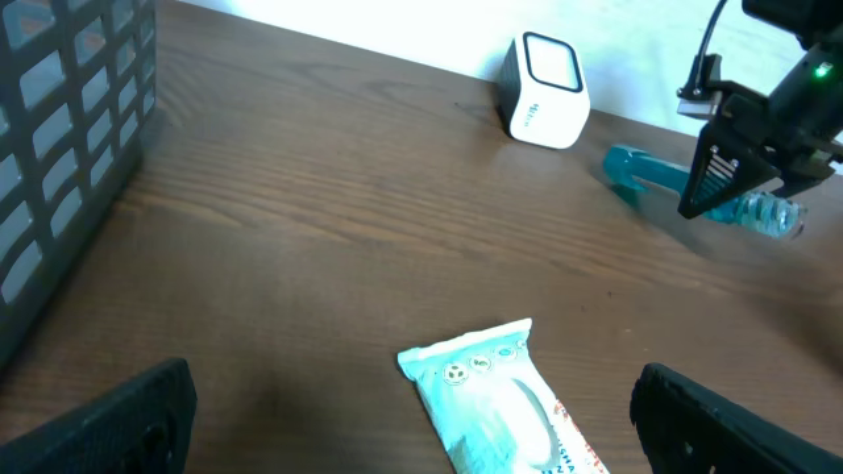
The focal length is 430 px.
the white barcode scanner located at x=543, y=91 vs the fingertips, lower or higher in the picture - higher
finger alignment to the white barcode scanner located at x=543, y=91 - 126 mm right, then 13 mm up
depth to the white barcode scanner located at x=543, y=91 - 456 mm
